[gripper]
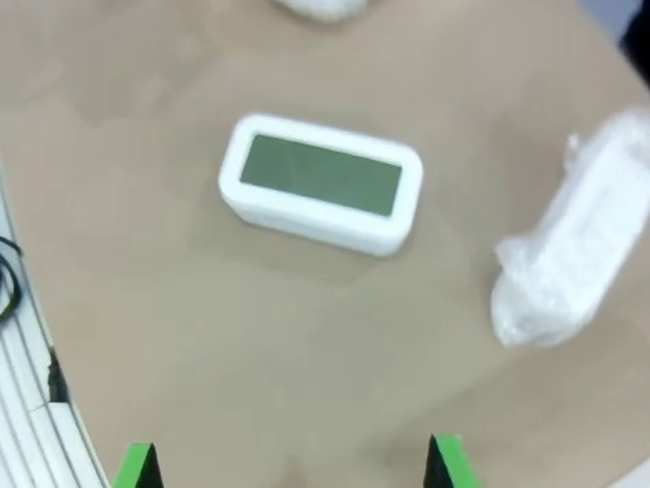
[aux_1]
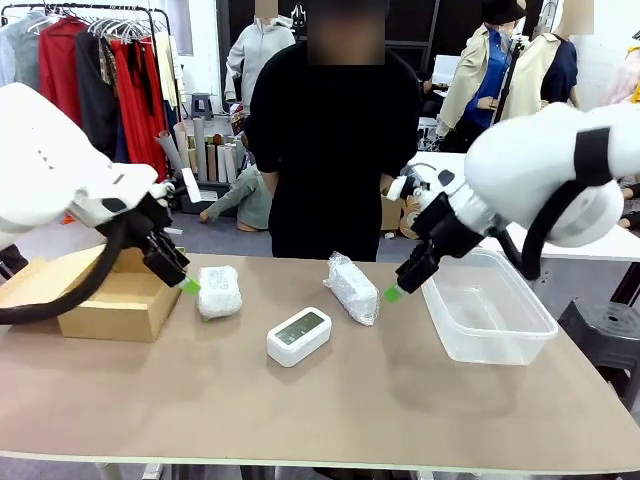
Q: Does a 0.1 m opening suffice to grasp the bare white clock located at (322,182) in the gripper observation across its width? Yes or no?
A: yes
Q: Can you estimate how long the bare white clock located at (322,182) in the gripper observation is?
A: 0.138 m
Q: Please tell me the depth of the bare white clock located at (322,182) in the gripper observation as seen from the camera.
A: 0.334 m
